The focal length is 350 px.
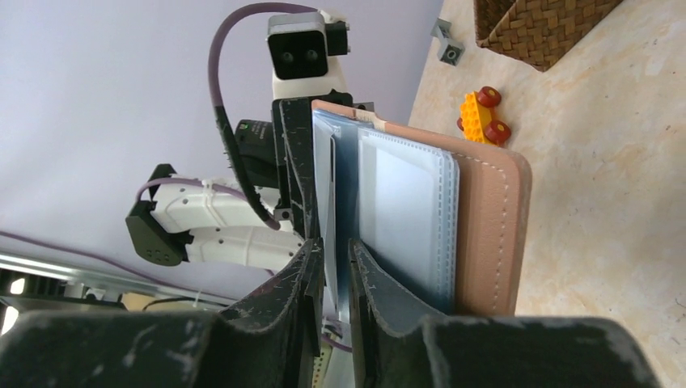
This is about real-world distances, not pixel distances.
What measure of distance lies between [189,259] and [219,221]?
11.1 cm

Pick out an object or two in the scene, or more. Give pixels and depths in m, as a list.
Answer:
- yellow toy car [483,119]: 0.424 m
- thin blue-grey inner leaf [333,186]: 0.156 m

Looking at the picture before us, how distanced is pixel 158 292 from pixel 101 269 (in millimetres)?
140

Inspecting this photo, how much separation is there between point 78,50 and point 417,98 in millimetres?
725

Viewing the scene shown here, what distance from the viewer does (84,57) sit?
0.728m

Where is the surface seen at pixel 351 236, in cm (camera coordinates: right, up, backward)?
(0.4, -1.7, -15.1)

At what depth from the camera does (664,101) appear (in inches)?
9.35

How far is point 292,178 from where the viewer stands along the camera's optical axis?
0.873 feet

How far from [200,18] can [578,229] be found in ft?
2.603

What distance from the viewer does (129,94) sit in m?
0.750

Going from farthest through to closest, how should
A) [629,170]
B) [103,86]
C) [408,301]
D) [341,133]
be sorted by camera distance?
[103,86] > [629,170] > [341,133] > [408,301]

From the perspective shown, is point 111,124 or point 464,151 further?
point 111,124

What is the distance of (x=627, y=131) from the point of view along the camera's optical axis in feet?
0.848

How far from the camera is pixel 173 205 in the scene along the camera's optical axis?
422mm

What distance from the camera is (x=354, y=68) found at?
806 millimetres

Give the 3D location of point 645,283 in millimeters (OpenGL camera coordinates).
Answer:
(193, -55, -221)

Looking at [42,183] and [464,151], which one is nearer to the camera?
[464,151]

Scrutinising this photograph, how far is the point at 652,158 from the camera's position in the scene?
236 millimetres
